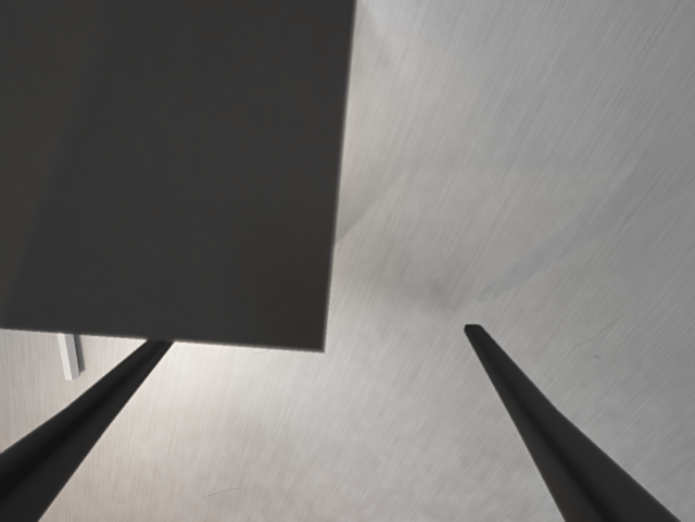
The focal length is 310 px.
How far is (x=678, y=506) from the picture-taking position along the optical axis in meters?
0.187

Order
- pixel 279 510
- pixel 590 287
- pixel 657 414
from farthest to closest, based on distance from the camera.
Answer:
pixel 279 510 > pixel 657 414 > pixel 590 287

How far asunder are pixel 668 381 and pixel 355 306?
15.5 centimetres

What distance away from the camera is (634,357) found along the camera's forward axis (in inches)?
5.61

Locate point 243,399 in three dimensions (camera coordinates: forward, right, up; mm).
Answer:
(150, -50, -66)

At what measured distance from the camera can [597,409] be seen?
0.509 feet

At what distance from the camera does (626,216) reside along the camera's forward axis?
11.7 centimetres

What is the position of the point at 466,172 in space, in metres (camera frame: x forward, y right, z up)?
(0.110, 0.042, 0.031)

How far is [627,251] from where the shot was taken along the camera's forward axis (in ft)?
0.401

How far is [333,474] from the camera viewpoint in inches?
6.76

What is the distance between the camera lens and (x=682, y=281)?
0.418ft

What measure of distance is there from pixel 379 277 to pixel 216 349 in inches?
3.09

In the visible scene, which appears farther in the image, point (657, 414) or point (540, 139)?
point (657, 414)

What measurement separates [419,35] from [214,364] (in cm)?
14.8

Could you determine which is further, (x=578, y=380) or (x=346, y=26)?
(x=578, y=380)

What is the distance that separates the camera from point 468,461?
169 mm

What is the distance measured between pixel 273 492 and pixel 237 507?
0.026 meters
